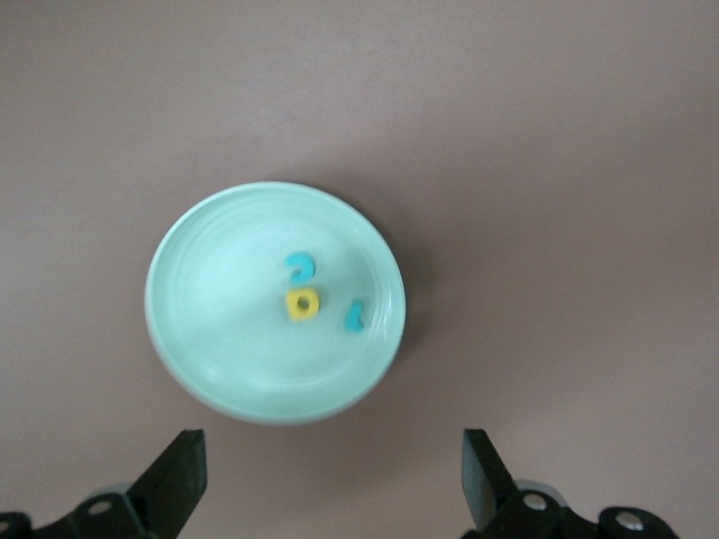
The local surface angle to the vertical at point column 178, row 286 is 65°.
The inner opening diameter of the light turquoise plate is 19 centimeters.
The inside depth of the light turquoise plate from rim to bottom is 2 centimeters.
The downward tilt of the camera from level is 74°.
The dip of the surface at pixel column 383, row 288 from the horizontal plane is 29°.
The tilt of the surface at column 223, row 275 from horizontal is 0°.
